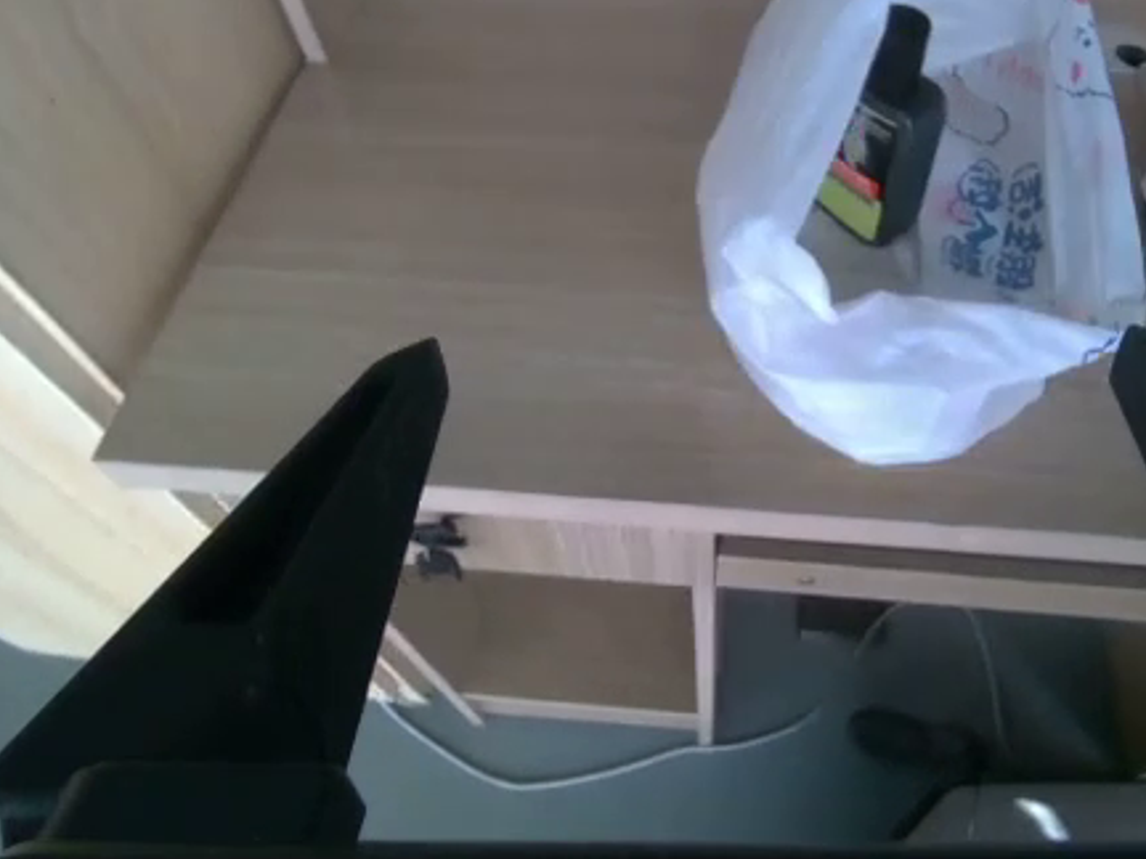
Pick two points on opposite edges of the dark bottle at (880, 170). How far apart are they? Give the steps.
Real size ~ 10.9 cm
Opposite edges: (855, 235), (925, 57)
Size in the image = sqrt((925 - 855)**2 + (235 - 57)**2) = 191 px
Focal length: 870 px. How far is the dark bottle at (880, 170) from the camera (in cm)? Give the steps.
Depth = focal length * real size / size in the image = 870 * 10.9 / 191 = 49.6 cm
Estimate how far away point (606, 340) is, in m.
0.49
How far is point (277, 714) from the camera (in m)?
0.08
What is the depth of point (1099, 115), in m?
0.47
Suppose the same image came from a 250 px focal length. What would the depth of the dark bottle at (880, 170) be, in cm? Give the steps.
Depth = focal length * real size / size in the image = 250 * 10.9 / 191 = 14.3 cm
